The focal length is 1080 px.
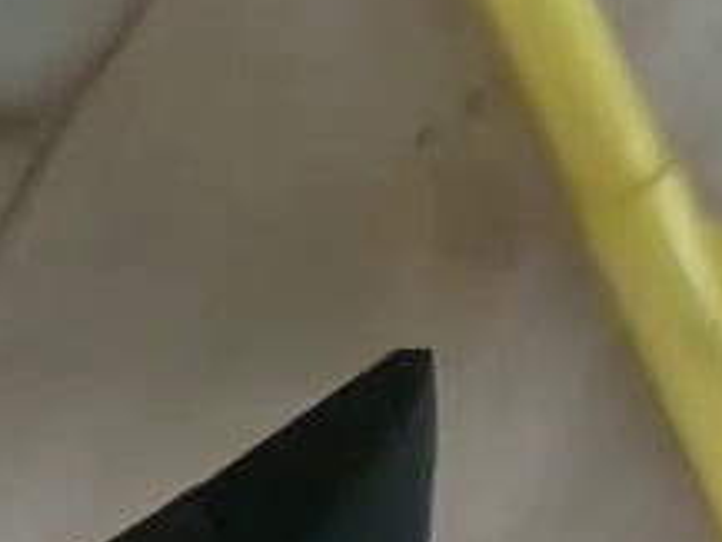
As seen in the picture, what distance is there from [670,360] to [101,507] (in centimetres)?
6.1

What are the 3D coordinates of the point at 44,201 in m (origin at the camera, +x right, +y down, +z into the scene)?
(-0.029, -0.007, 0.110)

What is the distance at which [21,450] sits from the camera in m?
0.117

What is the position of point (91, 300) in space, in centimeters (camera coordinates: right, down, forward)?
(-2.6, 0.3, 11.3)

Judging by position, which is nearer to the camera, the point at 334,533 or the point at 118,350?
the point at 334,533

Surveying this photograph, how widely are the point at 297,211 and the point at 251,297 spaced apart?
1.0 centimetres

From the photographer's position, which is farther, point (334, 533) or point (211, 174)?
point (211, 174)

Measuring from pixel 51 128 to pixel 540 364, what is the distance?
55 mm

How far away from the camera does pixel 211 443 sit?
11.9cm

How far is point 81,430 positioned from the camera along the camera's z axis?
0.383 ft

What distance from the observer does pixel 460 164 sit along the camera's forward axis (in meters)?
0.113

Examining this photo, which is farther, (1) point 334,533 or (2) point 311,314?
(2) point 311,314

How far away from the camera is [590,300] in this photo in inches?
4.67

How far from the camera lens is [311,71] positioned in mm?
109

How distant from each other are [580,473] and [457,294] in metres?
0.027

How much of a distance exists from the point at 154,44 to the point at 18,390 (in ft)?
0.120

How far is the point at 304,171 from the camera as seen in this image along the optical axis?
0.112m

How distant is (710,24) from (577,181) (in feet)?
0.076

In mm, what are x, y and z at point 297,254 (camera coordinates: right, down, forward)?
(-6, -2, 114)

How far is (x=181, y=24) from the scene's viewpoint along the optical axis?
0.350 ft

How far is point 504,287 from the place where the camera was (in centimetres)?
11.7
